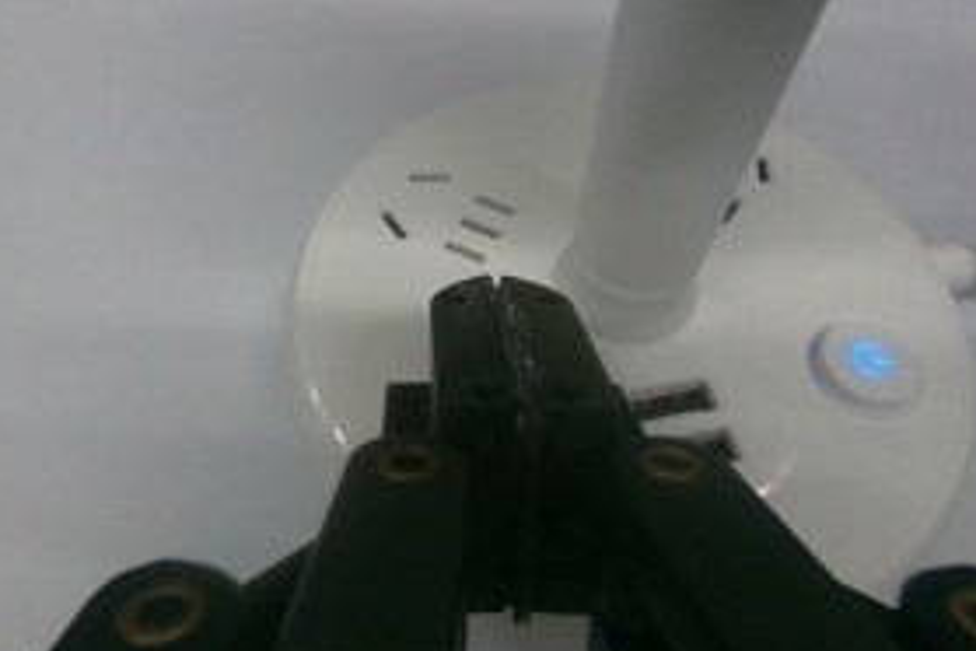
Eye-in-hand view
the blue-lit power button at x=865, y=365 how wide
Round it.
To fit around the blue-lit power button at x=865, y=365, the fingers should spread 0.02 metres.
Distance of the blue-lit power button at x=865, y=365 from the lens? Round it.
In camera coordinates, the blue-lit power button at x=865, y=365 has a depth of 0.12 metres.
